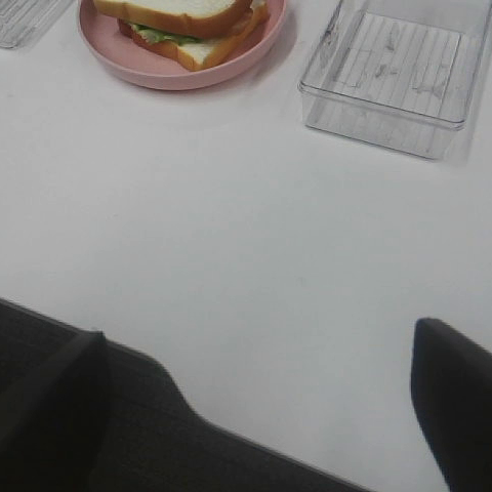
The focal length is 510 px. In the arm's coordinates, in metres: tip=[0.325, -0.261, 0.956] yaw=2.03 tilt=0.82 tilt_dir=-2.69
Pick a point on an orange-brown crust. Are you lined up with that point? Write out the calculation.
Orange-brown crust: at (215, 26)
Spot straight below the gripper: (243, 433)
Error right in the picture ≈ -0.025 m
Error up in the picture ≈ 0.346 m
Picture right, in the arm's axes = (cos(yaw), sin(yaw)) = (cos(2.03), sin(2.03)) = (-0.443, 0.896)
Picture up, in the arm's axes = (-sin(yaw), cos(yaw)) = (-0.896, -0.443)
Move = error right * picture right + error up * picture up = -0.025 * (-0.443, 0.896) + 0.346 * (-0.896, -0.443) = (-0.299, -0.176) m
New position = tip + move = (0.325, -0.261) + (-0.299, -0.176) = (0.026, -0.437) m
Distance to move = sqrt((-0.299)^2 + (-0.176)^2) = 0.347 m
Lined up (within 0.02 m)? 0.347 >= 0.02, so no
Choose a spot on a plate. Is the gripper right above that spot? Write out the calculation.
Plate: at (145, 69)
Spot straight below the gripper: (243, 433)
Error right in the picture ≈ -0.094 m
Error up in the picture ≈ 0.325 m
Picture right, in the arm's axes = (cos(yaw), sin(yaw)) = (cos(2.03), sin(2.03)) = (-0.443, 0.896)
Picture up, in the arm's axes = (-sin(yaw), cos(yaw)) = (-0.896, -0.443)
Move = error right * picture right + error up * picture up = -0.094 * (-0.443, 0.896) + 0.325 * (-0.896, -0.443) = (-0.250, -0.228) m
New position = tip + move = (0.325, -0.261) + (-0.250, -0.228) = (0.075, -0.489) m
Distance to move = sqrt((-0.250)^2 + (-0.228)^2) = 0.338 m
Lined up (within 0.02 m)? 0.338 >= 0.02, so no
